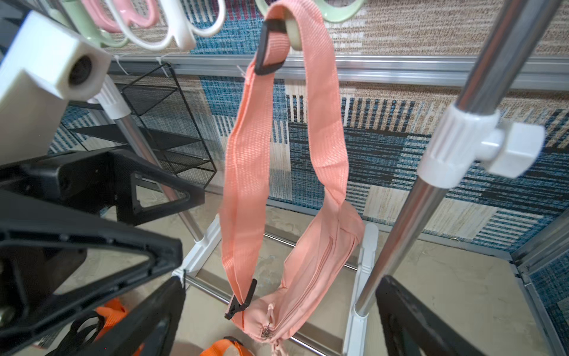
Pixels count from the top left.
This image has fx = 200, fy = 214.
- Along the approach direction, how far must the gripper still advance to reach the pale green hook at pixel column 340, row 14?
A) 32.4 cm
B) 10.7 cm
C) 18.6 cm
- A
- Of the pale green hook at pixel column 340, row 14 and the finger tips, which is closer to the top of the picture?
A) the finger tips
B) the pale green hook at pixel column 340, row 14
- B
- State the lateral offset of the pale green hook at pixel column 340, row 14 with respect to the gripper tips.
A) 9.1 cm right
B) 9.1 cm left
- A
